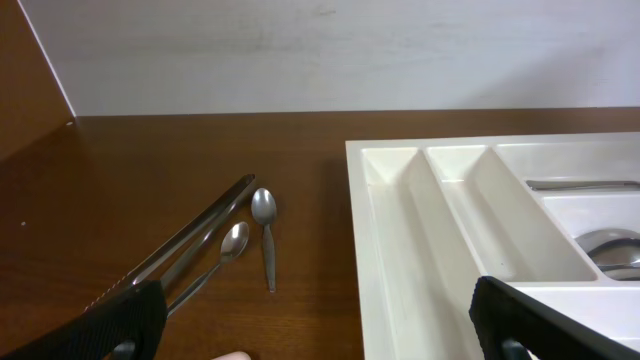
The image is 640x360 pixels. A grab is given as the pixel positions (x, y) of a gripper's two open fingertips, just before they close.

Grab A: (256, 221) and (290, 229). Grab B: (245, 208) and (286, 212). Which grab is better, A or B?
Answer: B

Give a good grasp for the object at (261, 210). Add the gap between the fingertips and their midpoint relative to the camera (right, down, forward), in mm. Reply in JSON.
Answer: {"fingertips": [[243, 217], [285, 208]], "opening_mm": 47, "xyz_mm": [-65, 37, 371]}

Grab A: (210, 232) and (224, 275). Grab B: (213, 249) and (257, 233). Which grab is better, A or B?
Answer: B

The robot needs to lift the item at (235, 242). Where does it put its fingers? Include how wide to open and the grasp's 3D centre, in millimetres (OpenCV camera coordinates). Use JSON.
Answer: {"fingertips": [[228, 225], [247, 265]], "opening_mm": 66, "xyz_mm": [-88, 66, 336]}

